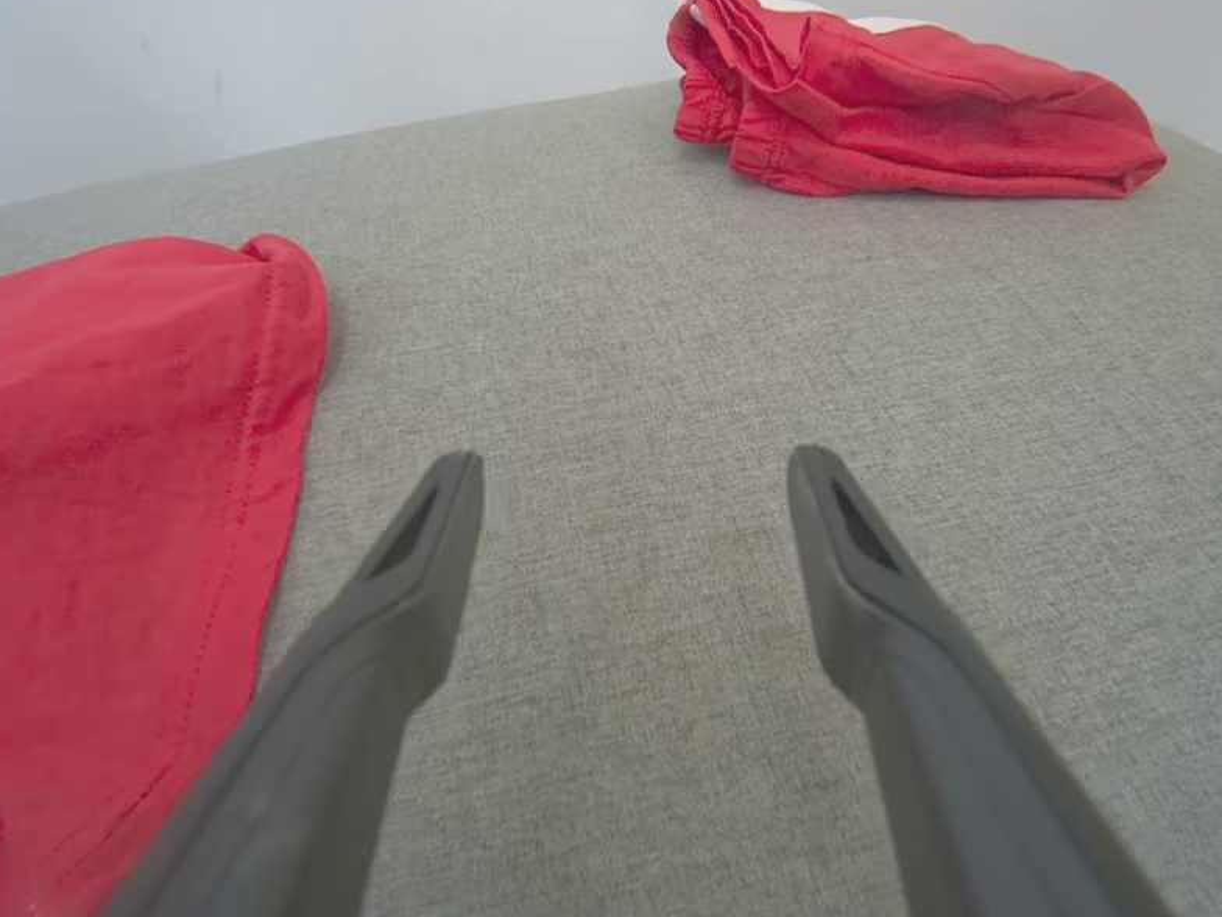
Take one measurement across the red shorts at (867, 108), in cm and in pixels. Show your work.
Actual size ~ 19.6 cm
Edge pixels: (667, 41), (1125, 196)
Size in pixels = sqrt((1125 - 667)**2 + (196 - 41)**2) = 484 px
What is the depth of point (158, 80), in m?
0.509
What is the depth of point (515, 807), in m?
0.138
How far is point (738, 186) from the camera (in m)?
0.294
